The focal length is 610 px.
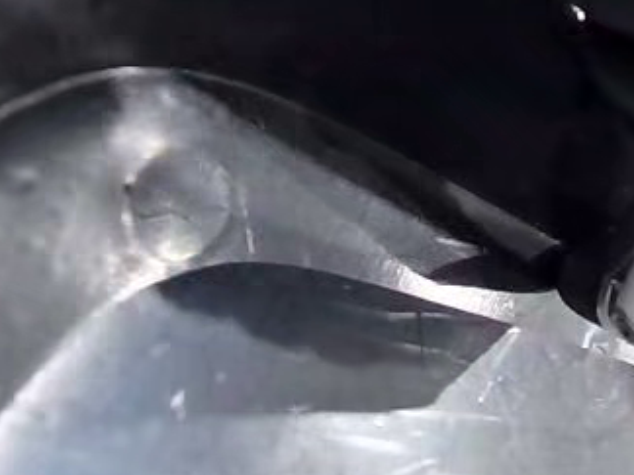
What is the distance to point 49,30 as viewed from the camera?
0.12 m

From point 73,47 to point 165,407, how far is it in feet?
0.22

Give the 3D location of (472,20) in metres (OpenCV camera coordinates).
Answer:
(0.032, -0.044, 0.125)

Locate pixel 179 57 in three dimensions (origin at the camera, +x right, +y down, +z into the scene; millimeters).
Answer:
(-25, -34, 128)

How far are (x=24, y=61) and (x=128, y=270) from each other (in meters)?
0.04

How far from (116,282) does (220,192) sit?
0.03 meters

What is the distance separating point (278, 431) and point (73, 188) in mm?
61

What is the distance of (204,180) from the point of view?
0.13 metres

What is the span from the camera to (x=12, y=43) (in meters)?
0.12

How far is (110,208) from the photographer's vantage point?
12.6 centimetres

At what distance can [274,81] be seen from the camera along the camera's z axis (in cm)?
13.2

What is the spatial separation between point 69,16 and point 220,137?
0.103ft

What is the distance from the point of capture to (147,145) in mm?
129

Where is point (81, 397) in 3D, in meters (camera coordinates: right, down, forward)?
(-0.042, 0.029, 0.119)

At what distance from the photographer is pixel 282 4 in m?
0.12

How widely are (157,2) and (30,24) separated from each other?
21 mm

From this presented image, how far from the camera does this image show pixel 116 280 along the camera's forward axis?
126 millimetres

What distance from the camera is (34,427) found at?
0.12 m
